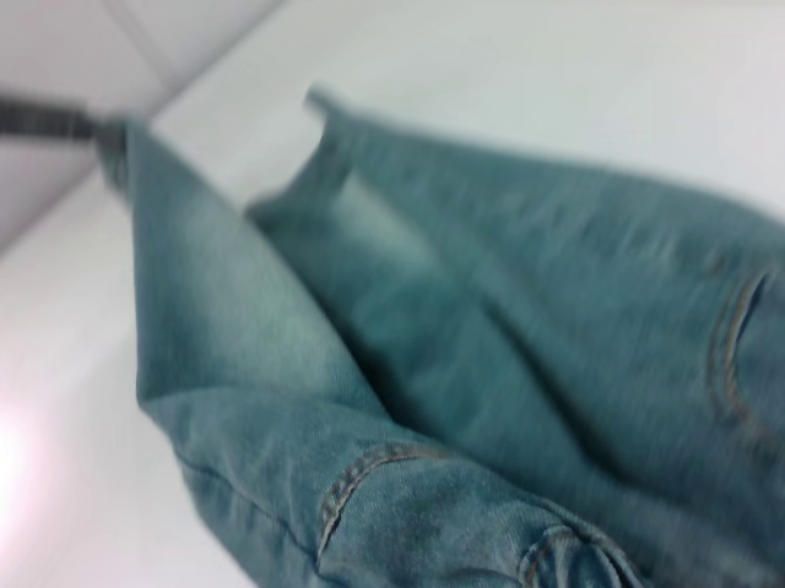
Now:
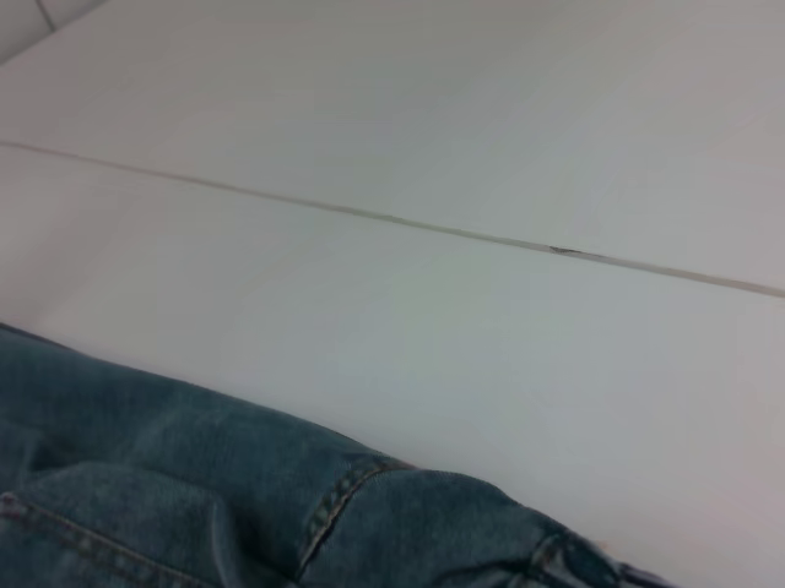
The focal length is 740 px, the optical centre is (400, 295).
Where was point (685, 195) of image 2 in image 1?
out of view
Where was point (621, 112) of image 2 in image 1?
out of view
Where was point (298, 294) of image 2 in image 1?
[637, 80]
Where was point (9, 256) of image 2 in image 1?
[390, 86]
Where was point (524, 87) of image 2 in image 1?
out of view
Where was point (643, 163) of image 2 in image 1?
out of view
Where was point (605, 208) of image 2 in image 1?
out of view
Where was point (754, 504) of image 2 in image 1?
out of view
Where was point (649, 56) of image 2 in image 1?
out of view
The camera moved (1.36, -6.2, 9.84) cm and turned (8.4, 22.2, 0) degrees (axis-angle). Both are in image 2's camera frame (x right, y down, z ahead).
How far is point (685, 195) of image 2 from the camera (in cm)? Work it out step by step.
Same point in image 1: out of view, so can't triangulate
Depth ~ 39.3 cm
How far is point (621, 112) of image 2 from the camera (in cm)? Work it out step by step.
Same point in image 1: out of view, so can't triangulate
Depth ~ 47.0 cm
